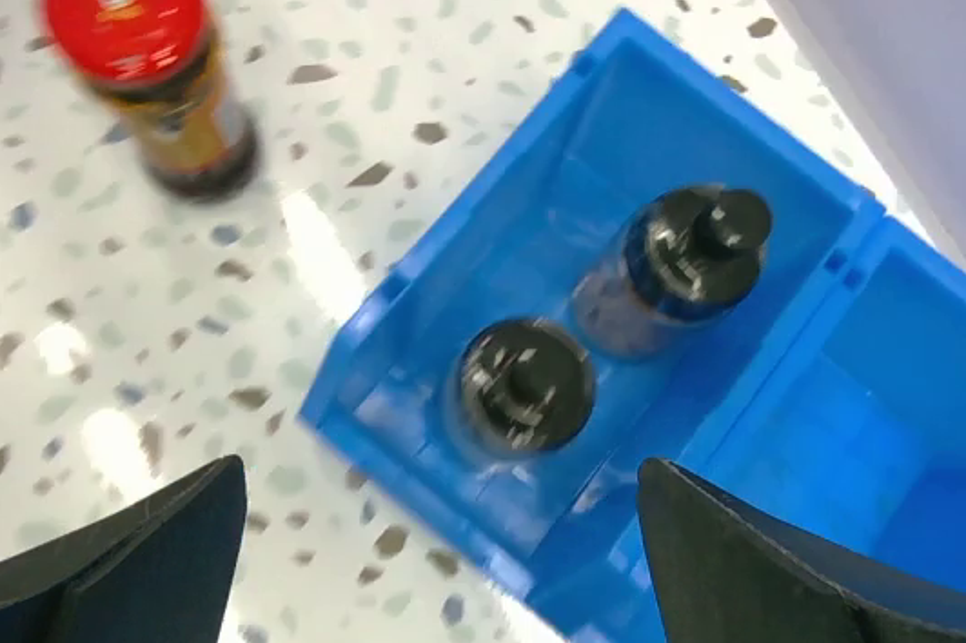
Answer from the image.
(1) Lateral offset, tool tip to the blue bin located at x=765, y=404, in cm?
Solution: Right by 13.6cm
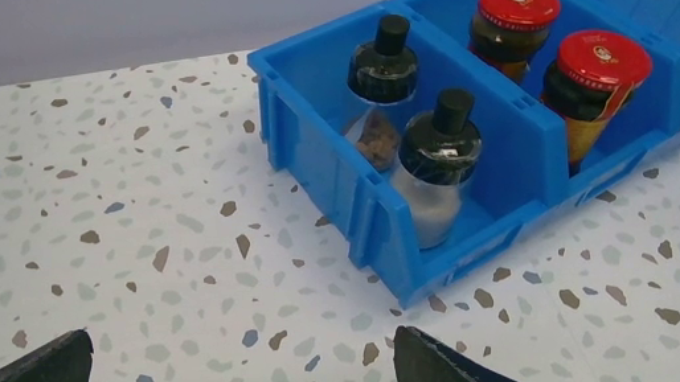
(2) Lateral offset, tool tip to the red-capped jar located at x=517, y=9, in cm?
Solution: Right by 21.3cm
